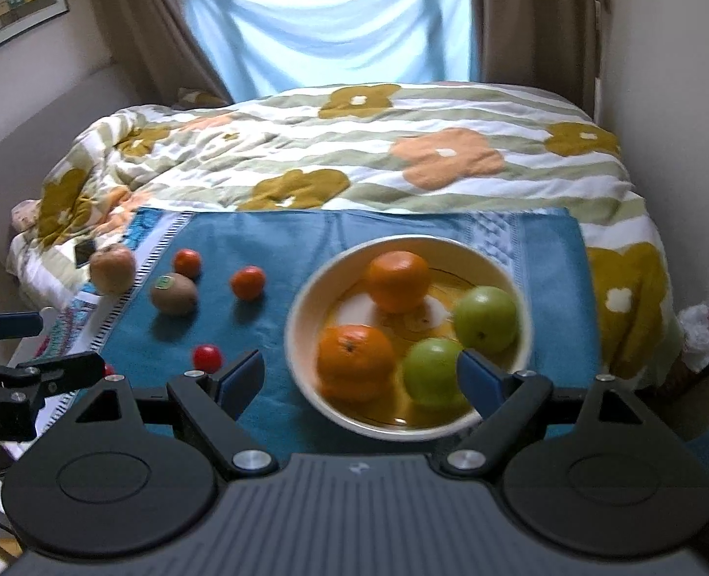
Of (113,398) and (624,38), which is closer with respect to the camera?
(113,398)

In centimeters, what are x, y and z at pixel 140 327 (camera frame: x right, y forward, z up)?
(-25.4, 38.0, -5.0)

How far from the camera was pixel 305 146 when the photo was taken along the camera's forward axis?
1005 millimetres

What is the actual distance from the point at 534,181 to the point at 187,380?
82.3cm

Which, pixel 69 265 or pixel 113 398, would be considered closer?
pixel 113 398

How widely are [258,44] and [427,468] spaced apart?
183.0cm

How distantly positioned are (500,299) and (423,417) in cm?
10.8

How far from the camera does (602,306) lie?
0.490 metres

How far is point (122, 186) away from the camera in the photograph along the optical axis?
40.32 inches

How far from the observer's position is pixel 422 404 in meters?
0.253

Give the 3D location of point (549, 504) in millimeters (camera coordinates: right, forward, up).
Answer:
(30, 43, -34)

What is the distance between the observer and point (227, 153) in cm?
105.3

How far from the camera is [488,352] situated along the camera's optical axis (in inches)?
10.29

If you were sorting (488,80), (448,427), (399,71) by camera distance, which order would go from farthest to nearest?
(399,71), (488,80), (448,427)

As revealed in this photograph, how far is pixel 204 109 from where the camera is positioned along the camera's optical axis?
1399mm

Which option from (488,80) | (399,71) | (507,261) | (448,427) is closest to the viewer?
(448,427)

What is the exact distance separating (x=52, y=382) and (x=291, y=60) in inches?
67.44

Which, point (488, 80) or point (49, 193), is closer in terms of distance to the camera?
point (49, 193)

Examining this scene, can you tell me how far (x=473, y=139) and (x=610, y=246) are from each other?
475 millimetres

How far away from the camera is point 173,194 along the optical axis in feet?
3.210

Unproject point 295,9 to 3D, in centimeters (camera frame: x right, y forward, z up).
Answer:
(-26.5, 124.3, 122.0)

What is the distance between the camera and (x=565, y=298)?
30.7 centimetres

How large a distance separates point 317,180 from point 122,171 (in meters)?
0.762
